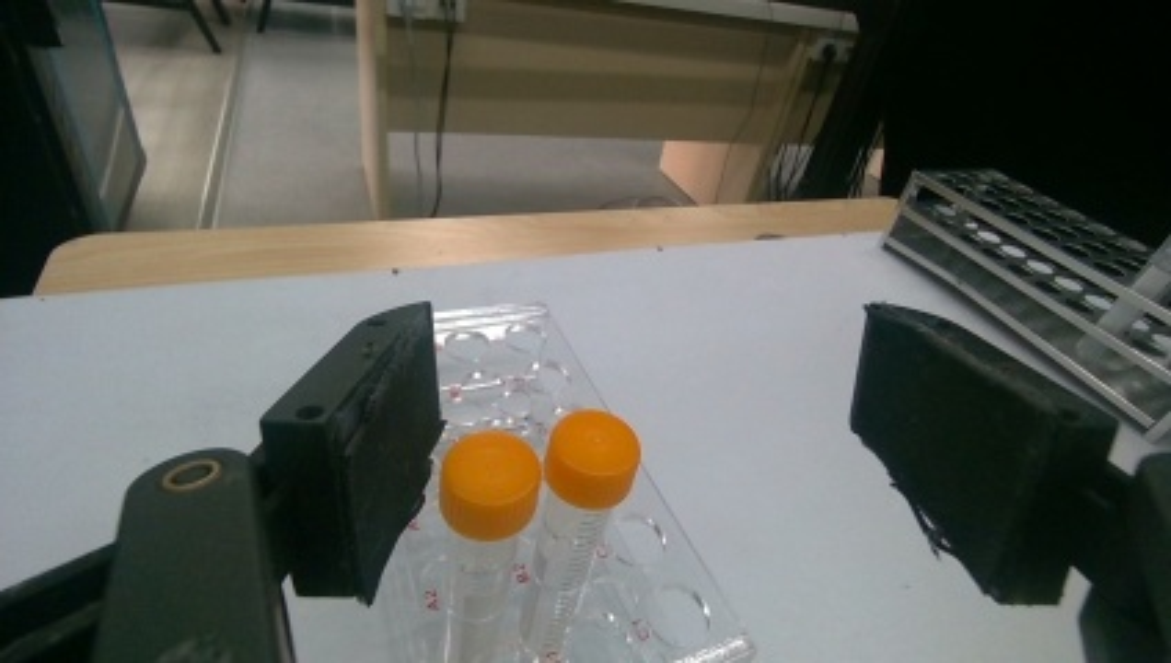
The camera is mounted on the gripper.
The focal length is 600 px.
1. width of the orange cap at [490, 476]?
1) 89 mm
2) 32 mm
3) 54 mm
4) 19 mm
4
